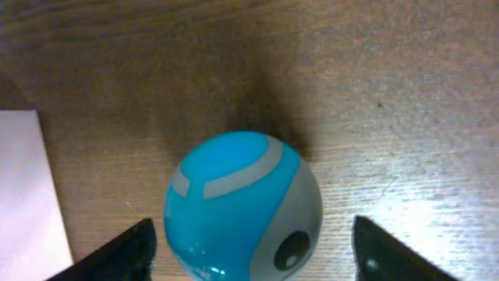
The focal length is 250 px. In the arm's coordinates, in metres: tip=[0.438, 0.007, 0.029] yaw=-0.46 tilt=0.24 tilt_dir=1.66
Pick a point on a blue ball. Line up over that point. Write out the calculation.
Blue ball: pixel (243, 211)
Going straight down, the gripper lands at: (246, 232)
Offset right in the image ≈ 0.001 m
Offset up in the image ≈ 0.020 m
Image right, in the arm's axes = (cos(yaw), sin(yaw)) = (cos(-0.46), sin(-0.46)) = (0.896, -0.444)
Image up, in the arm's axes = (-sin(yaw), cos(yaw)) = (0.444, 0.896)
Move = offset right * image right + offset up * image up = 0.001 * (0.896, -0.444) + 0.020 * (0.444, 0.896) = (0.010, 0.017) m
Goal = tip + move = (0.438, 0.007) + (0.010, 0.017) = (0.448, 0.024) m
Distance to move = sqrt(0.010^2 + 0.017^2) = 0.01972 m
Lined up to begin with (within 0.02 m)? 0.01972 < 0.02, so yes
